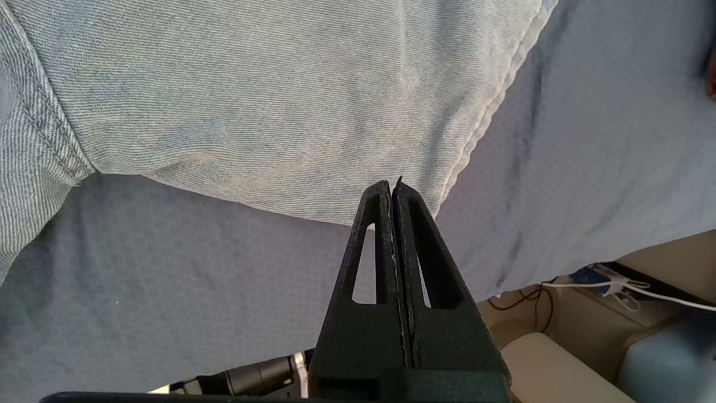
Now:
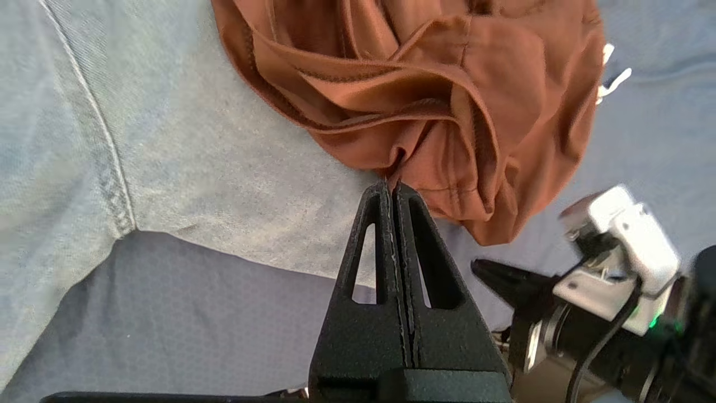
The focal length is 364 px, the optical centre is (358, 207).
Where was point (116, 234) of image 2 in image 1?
[66, 179]
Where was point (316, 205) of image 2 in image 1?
[341, 133]
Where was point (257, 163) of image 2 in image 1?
[257, 75]
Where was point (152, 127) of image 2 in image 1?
[90, 17]
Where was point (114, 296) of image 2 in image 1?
[88, 258]
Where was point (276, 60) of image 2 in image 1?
out of view
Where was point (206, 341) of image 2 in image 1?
[213, 305]
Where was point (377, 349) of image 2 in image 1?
on the gripper
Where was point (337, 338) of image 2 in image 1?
on the gripper
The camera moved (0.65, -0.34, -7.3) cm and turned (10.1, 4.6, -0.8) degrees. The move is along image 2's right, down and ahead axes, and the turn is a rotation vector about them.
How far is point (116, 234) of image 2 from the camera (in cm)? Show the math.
Same point in image 1: (66, 179)
Lens distortion: small
Without the rotation = (66, 179) rotated by (-10.1, -4.6, 0.8) degrees = (14, 239)
Parallax in x = 14 - 116 = -102 px
Pixels from centre = 14 - 358 = -344 px
Depth = (focal length * move right - pixels from centre * move ahead) / parallax = (364 * 0.65 - (-344) * (-7.3)) / (-102) = (236.6 - 2511.2) / (-102) = -2274.6 / (-102) = 22.3 cm
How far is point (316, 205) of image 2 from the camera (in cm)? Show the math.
Same point in image 1: (341, 133)
Lens distortion: small
Without the rotation = (341, 133) rotated by (-10.1, -4.6, 0.8) degrees = (313, 197)
Parallax in y = 197 - 205 = -8 px, too small to triangulate
Depth: about 29.3 cm
